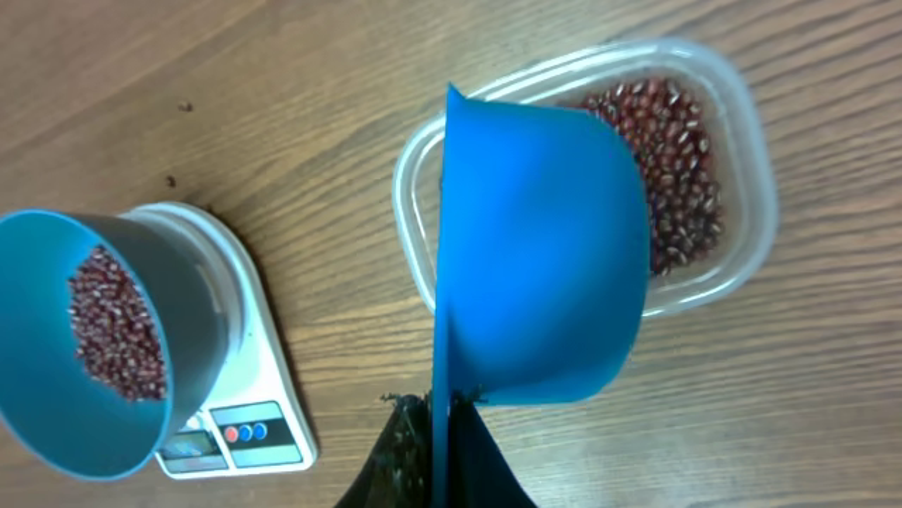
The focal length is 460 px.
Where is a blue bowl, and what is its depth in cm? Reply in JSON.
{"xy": [95, 432], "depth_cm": 30.7}
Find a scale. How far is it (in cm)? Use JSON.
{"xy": [245, 436], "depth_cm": 34.7}
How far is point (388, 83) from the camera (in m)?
0.29
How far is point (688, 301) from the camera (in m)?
0.19
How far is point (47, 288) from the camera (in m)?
0.32
